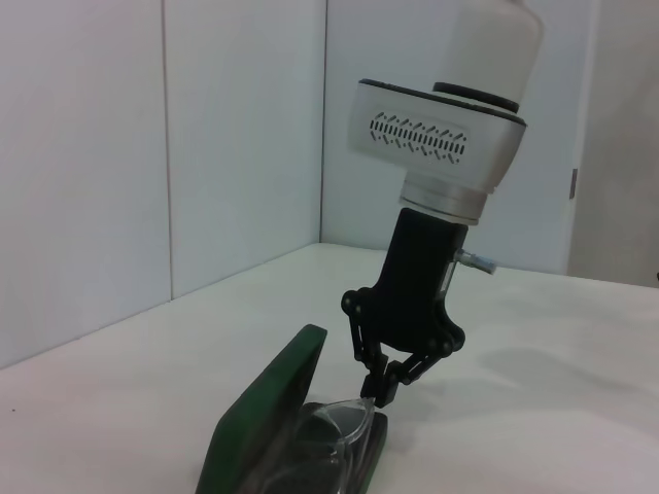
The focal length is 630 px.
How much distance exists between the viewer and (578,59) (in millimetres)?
835

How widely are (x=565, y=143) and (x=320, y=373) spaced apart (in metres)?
0.521

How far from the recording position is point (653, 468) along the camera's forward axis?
431mm

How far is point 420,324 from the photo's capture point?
1.375 feet

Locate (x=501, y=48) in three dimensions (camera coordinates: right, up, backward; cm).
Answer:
(10.8, 12.2, -38.2)

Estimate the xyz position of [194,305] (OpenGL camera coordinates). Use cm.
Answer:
(-14.8, -6.4, -72.6)

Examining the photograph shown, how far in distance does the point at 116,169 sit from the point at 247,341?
0.212 metres

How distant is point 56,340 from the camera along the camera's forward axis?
58.8cm

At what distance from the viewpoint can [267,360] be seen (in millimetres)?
586

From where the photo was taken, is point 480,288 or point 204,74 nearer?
point 204,74

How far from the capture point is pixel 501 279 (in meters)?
0.881

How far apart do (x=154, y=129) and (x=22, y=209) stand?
6.80 inches

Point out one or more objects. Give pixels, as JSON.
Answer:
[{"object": "glasses", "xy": [349, 418]}]

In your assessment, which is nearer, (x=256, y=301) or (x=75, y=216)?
(x=75, y=216)

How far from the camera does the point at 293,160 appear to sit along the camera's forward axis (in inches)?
36.48

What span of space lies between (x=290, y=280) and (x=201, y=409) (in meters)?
0.357

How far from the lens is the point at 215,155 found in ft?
2.477

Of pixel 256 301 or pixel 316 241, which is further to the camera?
pixel 316 241
